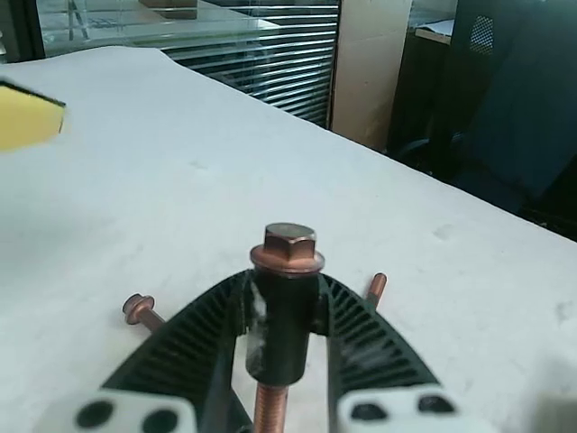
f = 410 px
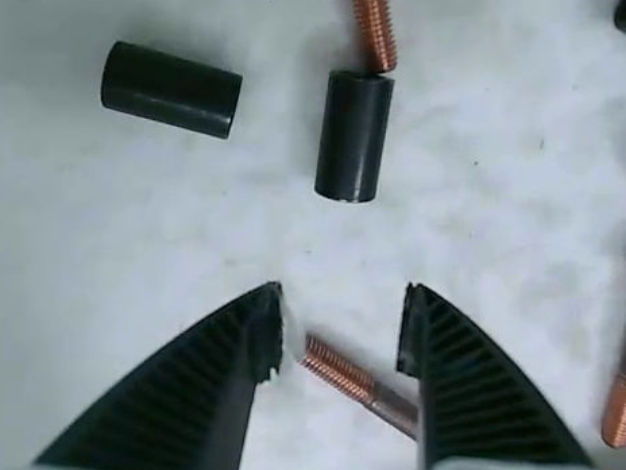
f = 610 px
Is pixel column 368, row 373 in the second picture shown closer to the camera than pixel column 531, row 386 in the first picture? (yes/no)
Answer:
yes
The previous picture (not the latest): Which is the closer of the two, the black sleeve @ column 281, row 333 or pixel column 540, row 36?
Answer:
the black sleeve @ column 281, row 333
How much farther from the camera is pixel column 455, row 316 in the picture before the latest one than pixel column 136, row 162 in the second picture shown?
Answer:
4.7 inches
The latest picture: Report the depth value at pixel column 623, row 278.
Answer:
7.6 inches
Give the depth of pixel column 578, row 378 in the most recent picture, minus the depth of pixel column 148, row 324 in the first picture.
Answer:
-1.3 inches
